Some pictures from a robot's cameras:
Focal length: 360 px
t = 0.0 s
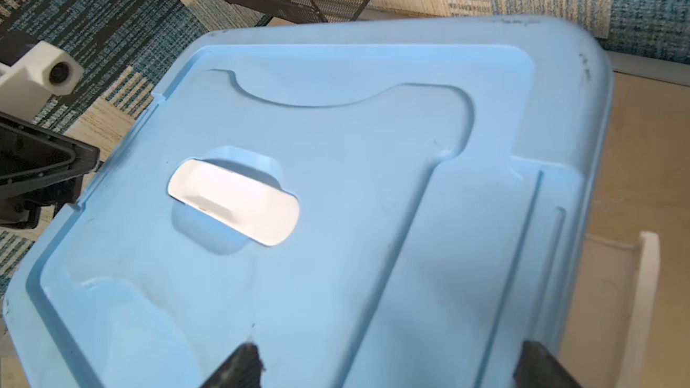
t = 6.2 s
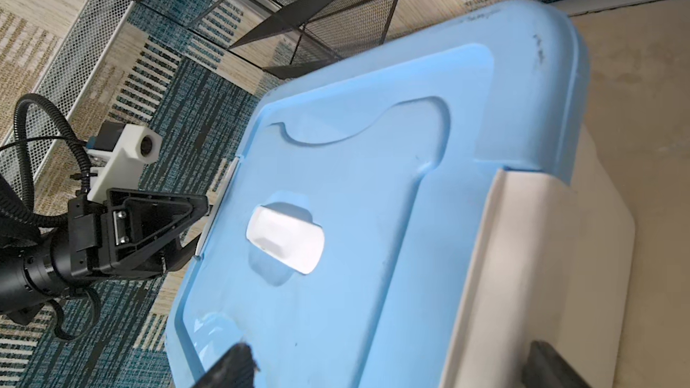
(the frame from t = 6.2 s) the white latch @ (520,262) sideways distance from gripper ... Right by 0.04 metres
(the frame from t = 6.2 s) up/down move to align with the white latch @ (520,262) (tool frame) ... Up by 0.02 metres
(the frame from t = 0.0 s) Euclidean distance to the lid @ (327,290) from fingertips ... 0.06 metres
